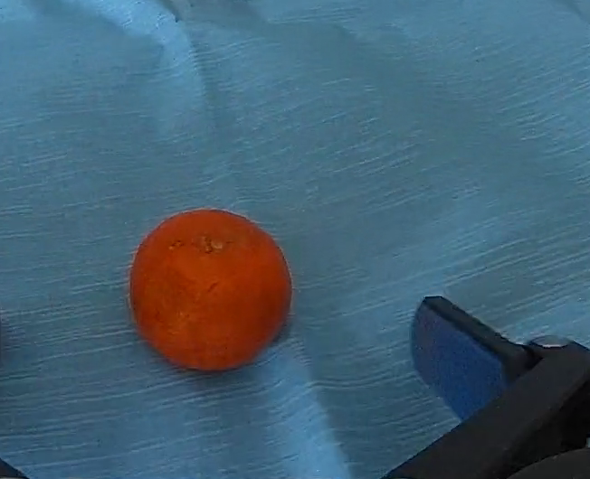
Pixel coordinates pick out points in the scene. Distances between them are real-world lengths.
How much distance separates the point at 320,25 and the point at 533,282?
116 millimetres

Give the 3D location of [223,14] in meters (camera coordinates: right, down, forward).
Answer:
(-0.025, -0.079, 0.228)

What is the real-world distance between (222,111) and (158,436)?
10.2 centimetres

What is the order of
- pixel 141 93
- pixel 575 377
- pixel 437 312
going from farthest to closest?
pixel 141 93
pixel 437 312
pixel 575 377

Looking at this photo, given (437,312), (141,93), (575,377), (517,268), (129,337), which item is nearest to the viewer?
(575,377)

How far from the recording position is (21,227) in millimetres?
168

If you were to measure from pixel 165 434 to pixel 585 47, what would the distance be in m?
0.209

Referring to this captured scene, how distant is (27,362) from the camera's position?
0.147m

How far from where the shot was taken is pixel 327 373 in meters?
0.156

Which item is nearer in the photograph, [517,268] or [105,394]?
[105,394]

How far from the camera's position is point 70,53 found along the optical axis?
0.207 meters

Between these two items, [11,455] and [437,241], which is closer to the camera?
[11,455]

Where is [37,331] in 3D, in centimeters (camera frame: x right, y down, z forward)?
(-6.0, 2.3, 15.2)

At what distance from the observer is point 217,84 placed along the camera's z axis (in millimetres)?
207

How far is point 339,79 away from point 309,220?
5.9 centimetres

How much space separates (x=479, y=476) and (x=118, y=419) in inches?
3.78

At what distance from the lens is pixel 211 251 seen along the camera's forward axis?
0.479 ft

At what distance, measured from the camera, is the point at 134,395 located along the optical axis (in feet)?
0.482

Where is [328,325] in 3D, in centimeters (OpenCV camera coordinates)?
(0.8, 2.1, 16.3)

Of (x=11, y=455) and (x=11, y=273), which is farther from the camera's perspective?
(x=11, y=273)

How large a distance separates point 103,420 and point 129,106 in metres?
0.099

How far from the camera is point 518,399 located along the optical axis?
0.082 meters

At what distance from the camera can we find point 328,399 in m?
0.152
